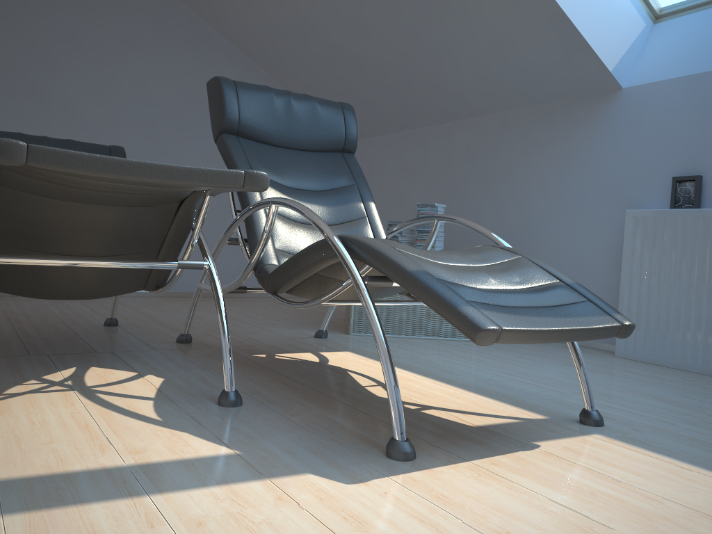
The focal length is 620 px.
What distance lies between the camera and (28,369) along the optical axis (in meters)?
2.22

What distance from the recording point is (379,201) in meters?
5.47

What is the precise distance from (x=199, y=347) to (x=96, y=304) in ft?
5.82

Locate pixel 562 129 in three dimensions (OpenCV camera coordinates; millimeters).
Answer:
(1287, -857, 3849)

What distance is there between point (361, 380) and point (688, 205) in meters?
1.98

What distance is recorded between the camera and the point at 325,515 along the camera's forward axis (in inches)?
46.4

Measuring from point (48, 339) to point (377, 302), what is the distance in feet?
5.36

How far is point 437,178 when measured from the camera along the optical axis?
4827 mm

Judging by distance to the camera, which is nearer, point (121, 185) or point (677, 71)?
point (121, 185)

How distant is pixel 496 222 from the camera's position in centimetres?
429

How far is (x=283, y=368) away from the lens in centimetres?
250

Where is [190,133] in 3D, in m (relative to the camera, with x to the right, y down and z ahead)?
(-1.36, -1.10, 5.08)

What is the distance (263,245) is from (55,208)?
2.28 feet

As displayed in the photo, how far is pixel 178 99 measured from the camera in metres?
5.01

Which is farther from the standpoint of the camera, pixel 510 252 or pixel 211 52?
pixel 211 52

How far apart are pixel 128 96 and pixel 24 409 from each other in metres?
3.60

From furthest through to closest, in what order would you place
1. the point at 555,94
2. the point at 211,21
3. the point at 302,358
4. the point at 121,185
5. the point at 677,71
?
1. the point at 211,21
2. the point at 555,94
3. the point at 677,71
4. the point at 302,358
5. the point at 121,185

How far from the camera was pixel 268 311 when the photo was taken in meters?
4.45

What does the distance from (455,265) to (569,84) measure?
233 cm

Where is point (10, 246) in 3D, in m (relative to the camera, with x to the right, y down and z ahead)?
(-1.11, -0.07, 1.98)

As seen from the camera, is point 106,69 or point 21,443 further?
point 106,69

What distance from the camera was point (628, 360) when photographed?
10.7ft

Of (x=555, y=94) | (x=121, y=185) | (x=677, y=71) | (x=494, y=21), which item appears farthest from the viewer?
(x=555, y=94)
